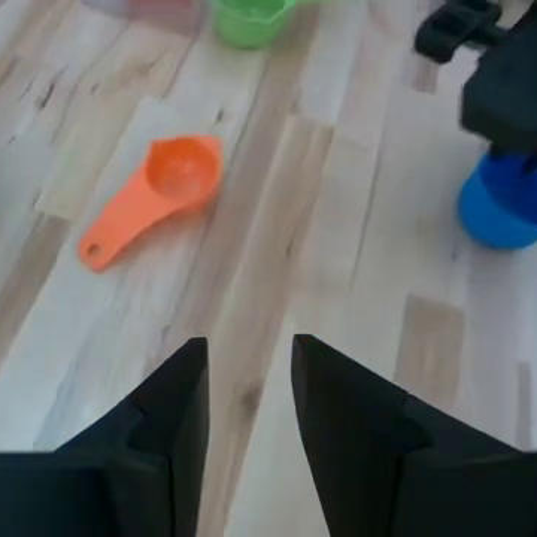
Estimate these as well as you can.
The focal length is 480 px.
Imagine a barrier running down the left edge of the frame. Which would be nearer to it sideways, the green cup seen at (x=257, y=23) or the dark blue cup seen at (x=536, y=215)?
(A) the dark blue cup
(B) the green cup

B

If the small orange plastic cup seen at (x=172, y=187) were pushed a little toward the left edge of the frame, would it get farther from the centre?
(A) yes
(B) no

A

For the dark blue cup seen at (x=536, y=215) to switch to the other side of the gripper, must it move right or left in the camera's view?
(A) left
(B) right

A

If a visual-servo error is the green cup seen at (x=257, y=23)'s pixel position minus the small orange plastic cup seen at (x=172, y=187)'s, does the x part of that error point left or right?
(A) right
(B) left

A

